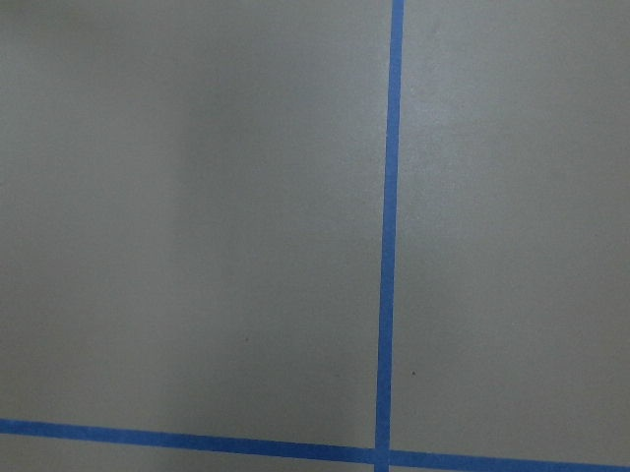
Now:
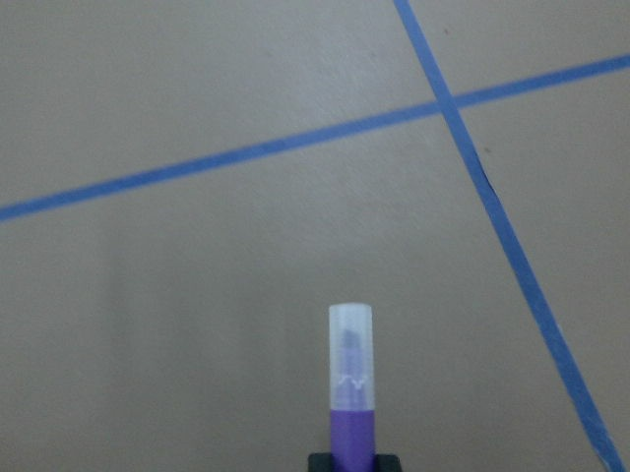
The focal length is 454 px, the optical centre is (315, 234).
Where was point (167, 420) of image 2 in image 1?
out of view
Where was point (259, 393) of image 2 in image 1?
out of view
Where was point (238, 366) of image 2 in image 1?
out of view
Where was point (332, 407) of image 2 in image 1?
out of view
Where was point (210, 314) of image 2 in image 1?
out of view
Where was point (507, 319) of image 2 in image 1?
out of view
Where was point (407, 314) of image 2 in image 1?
out of view
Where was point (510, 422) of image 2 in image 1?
out of view
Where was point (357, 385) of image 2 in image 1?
out of view
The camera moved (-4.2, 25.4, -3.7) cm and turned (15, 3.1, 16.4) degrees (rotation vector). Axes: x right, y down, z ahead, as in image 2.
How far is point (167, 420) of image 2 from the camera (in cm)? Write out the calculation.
In image 1: out of view, so can't triangulate
Depth by eye ≈ 25.1 cm
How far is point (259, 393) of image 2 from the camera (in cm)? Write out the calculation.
In image 1: out of view, so can't triangulate
Depth by eye ≈ 25.6 cm
